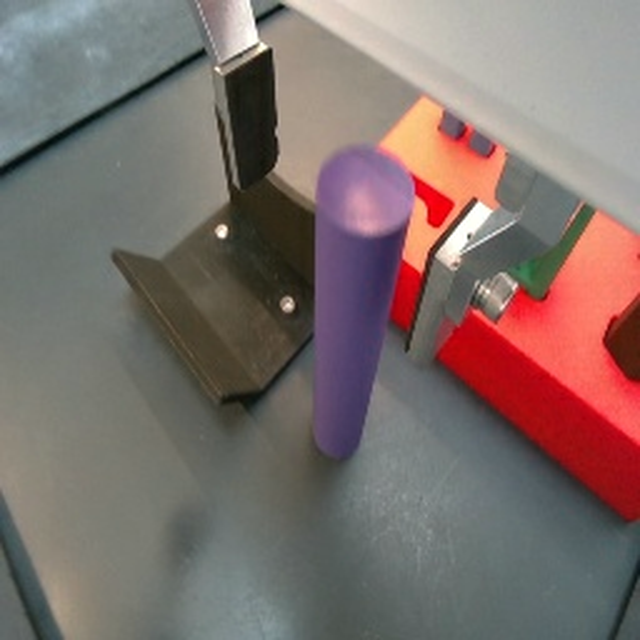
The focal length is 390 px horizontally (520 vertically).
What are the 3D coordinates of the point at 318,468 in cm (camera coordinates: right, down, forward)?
(0.4, 6.8, 23.9)

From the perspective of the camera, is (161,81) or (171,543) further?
(161,81)

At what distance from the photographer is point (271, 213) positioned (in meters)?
0.284

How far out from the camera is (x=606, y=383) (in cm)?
20.8

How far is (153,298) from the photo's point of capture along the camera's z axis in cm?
24.8

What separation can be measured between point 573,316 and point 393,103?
24.6 cm

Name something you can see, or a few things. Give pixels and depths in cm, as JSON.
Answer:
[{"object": "fixture", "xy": [226, 313], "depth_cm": 27.8}, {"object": "cylinder", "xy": [351, 301], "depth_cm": 13.9}]

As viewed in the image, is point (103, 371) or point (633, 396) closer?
point (633, 396)

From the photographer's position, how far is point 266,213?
0.290 metres

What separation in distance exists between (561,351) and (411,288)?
3.47 inches

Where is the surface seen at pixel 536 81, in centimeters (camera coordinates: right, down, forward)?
(3.7, -3.0, 6.5)

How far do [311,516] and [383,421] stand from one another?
0.064 metres

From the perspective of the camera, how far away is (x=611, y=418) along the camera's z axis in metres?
0.200

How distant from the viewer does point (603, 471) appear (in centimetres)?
21.7

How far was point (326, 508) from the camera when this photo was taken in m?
0.229

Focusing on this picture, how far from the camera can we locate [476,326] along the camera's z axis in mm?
231

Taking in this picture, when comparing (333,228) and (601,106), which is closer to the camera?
(601,106)

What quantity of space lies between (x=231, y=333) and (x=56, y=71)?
278 millimetres
